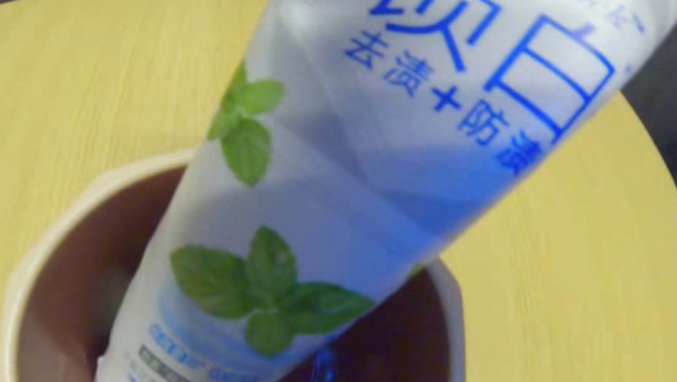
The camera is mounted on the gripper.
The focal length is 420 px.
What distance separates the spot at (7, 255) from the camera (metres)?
0.149 metres

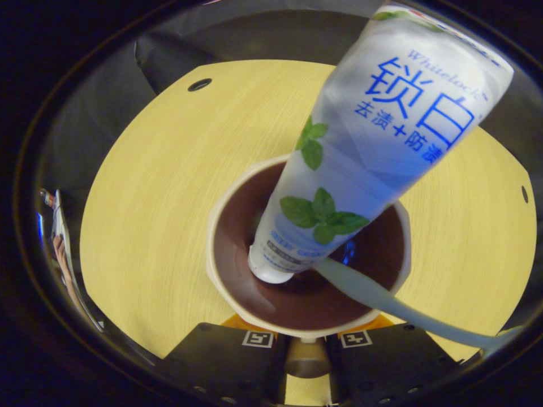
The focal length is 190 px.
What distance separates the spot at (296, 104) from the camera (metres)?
0.241 metres

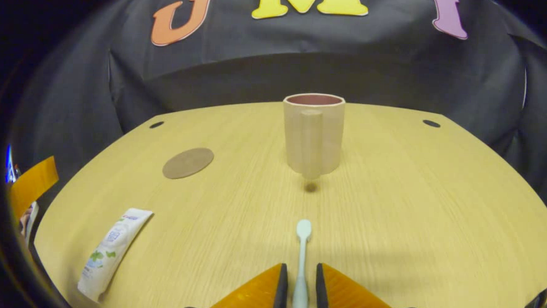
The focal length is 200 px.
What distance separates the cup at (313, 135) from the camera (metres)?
0.183 metres

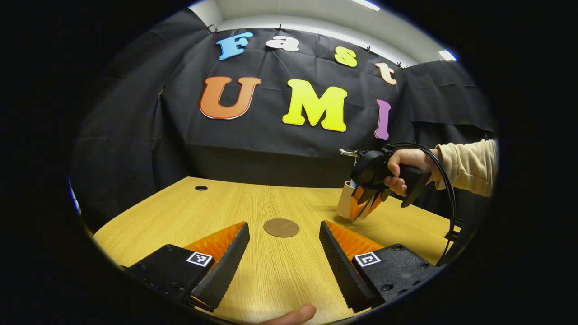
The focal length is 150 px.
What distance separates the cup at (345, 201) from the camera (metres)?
0.368 metres

